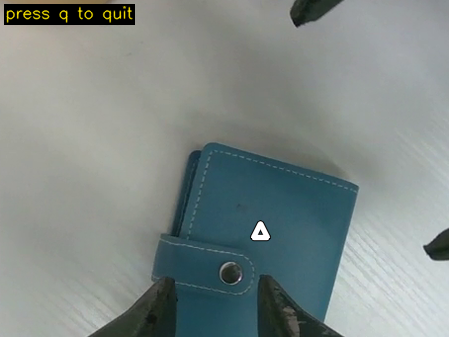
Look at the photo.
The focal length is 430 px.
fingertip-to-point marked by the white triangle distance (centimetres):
5
